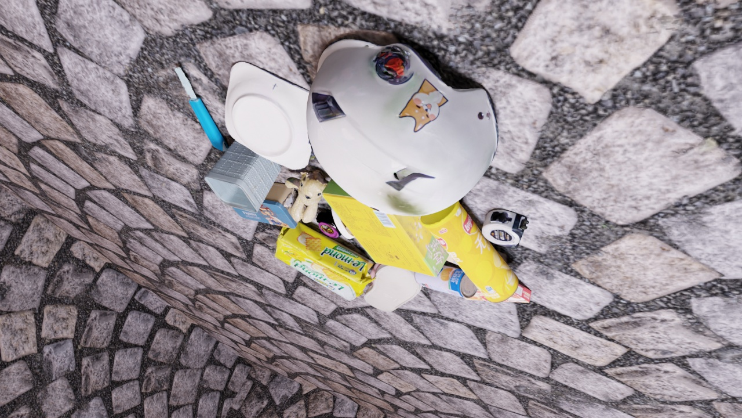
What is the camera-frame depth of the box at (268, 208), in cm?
115.6
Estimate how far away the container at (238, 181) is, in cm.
101.3
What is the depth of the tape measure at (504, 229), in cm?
86.3
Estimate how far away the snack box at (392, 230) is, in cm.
95.3
